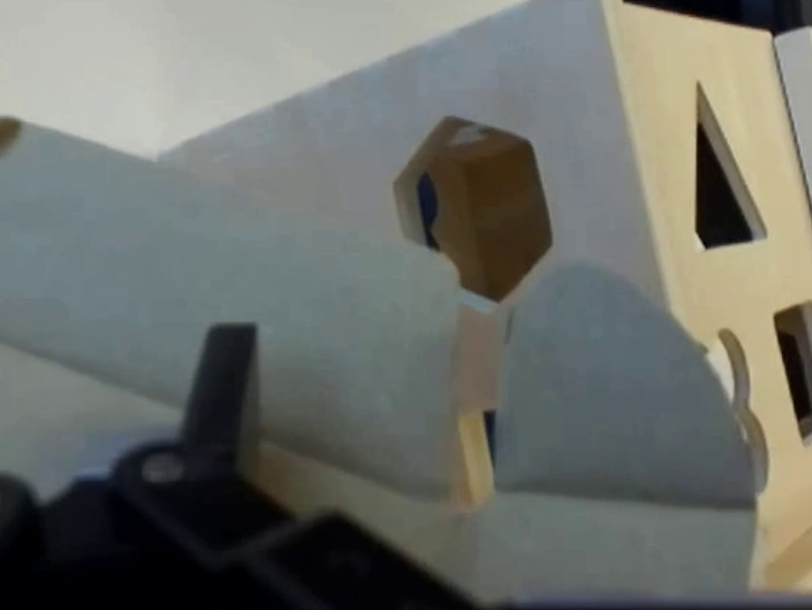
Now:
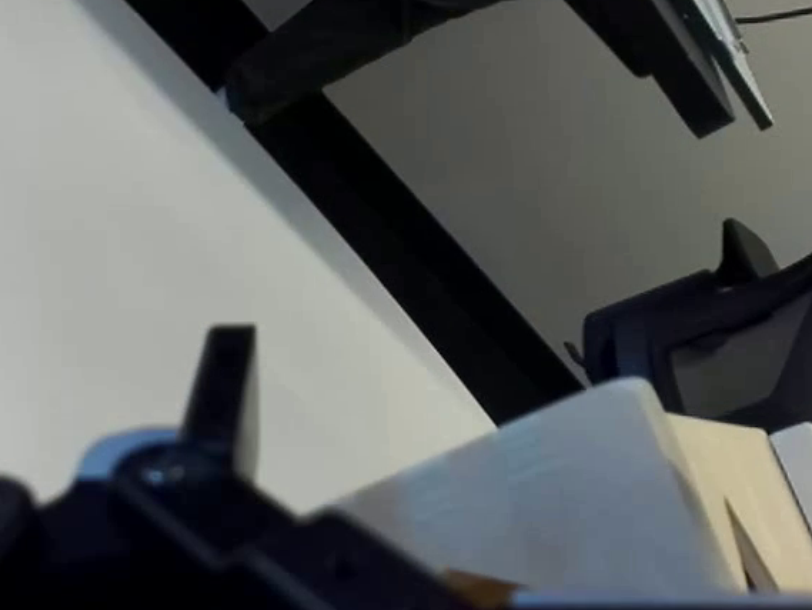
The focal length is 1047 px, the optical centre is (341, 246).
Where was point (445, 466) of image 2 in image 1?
[455, 42]
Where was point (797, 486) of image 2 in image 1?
[790, 84]
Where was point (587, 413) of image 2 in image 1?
[562, 5]
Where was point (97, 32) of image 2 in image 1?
out of view
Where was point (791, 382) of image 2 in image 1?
out of view
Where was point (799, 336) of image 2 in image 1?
out of view
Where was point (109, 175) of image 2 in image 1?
out of view
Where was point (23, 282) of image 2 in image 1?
out of view
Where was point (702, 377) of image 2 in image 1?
out of view
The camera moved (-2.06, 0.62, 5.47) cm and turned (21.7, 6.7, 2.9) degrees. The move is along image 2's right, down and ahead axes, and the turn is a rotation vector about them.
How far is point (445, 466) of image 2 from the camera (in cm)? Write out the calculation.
In image 1: (455, 42)
Lens distortion: small
With the camera's turn undone = (455, 42) rotated by (-21.7, -6.7, -2.9) degrees = (330, 441)
Parallax in x = 330 - 445 = -115 px
Pixels from centre = 330 - 341 = -11 px
Depth = (focal length · move right - pixels from centre · move ahead) / parallax = (1047 · (-2.06) - (-11) · 5.47) / (-115) = (-2156.82 - (-60.17)) / (-115) = -2096.65 / (-115) = 18.2 cm
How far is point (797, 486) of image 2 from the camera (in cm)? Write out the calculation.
In image 1: (790, 84)
Lens distortion: small
With the camera's turn undone = (790, 84) rotated by (-21.7, -6.7, -2.9) degrees = (656, 465)
Parallax in x = 656 - 797 = -141 px
Pixels from centre = 656 - 341 = 315 px
Depth = (focal length · move right - pixels from centre · move ahead) / parallax = (1047 · (-2.06) - 315 · 5.47) / (-141) = (-2156.82 - 1723.05) / (-141) = -3879.87 / (-141) = 27.5 cm
